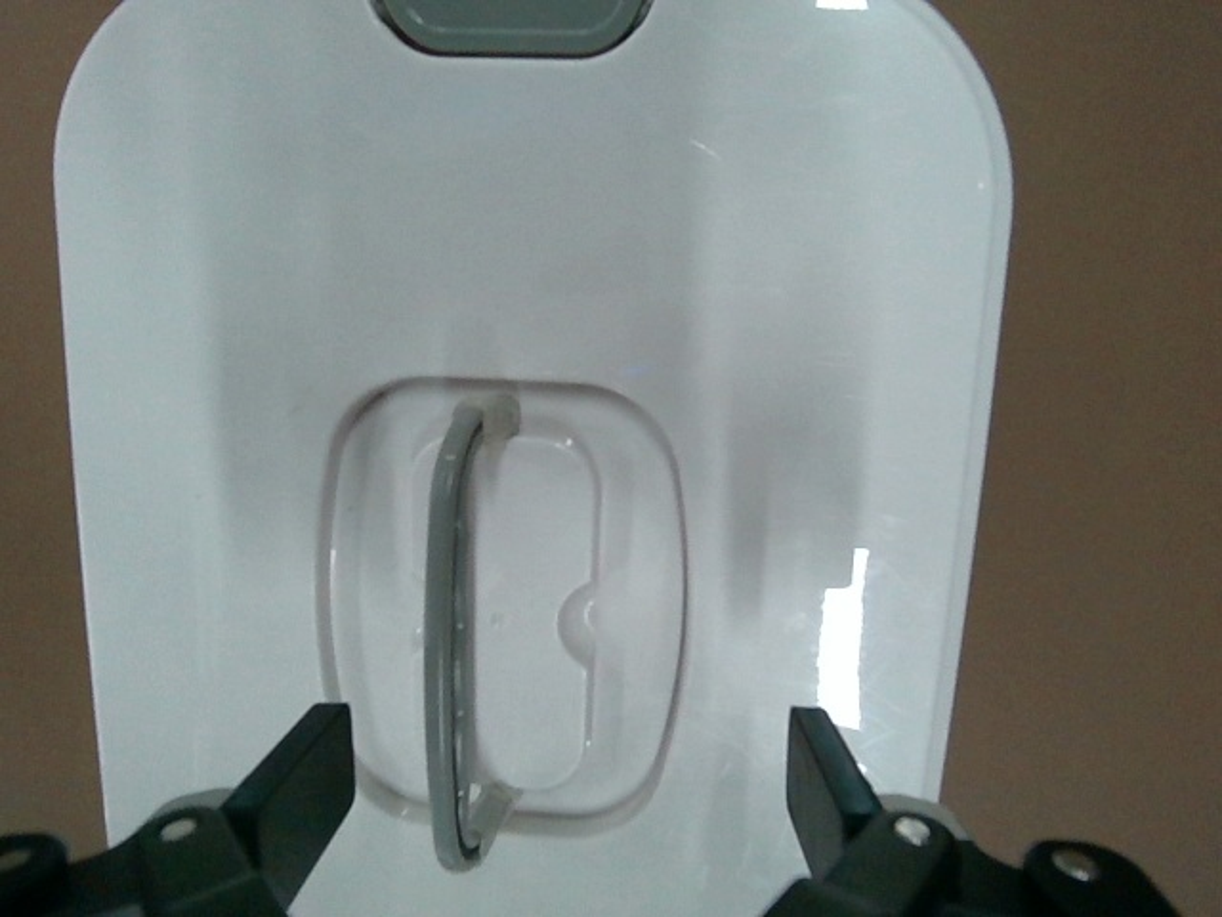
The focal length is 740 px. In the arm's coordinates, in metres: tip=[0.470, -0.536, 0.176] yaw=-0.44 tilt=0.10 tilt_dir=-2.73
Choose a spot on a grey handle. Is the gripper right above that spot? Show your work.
Grey handle: pixel (451, 631)
Going straight down, the gripper lands at: (587, 677)
Offset right in the image ~ -0.029 m
Offset up in the image ~ 0.022 m
Image right, in the arm's axes = (cos(yaw), sin(yaw)) = (cos(-0.44), sin(-0.44)) = (0.905, -0.426)
Image up, in the arm's axes = (-sin(yaw), cos(yaw)) = (0.426, 0.905)
Move = offset right * image right + offset up * image up = -0.029 * (0.905, -0.426) + 0.022 * (0.426, 0.905) = (-0.017, 0.032) m
New position = tip + move = (0.470, -0.536) + (-0.017, 0.032) = (0.453, -0.504) m
Distance to move = sqrt((-0.017)**2 + 0.032**2) = 0.036 m
Lined up (within 0.02 m)? 0.036 >= 0.02, so no
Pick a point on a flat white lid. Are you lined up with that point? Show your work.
Flat white lid: pixel (535, 285)
Going straight down, the gripper lands at: (587, 677)
Offset right in the image ~ -0.009 m
Offset up in the image ~ 0.102 m
Image right, in the arm's axes = (cos(yaw), sin(yaw)) = (cos(-0.44), sin(-0.44)) = (0.905, -0.426)
Image up, in the arm's axes = (-sin(yaw), cos(yaw)) = (0.426, 0.905)
Move = offset right * image right + offset up * image up = -0.009 * (0.905, -0.426) + 0.102 * (0.426, 0.905) = (0.035, 0.096) m
New position = tip + move = (0.470, -0.536) + (0.035, 0.096) = (0.505, -0.440) m
Distance to move = sqrt(0.035**2 + 0.096**2) = 0.102 m
Lined up (within 0.02 m)? 0.102 >= 0.02, so no
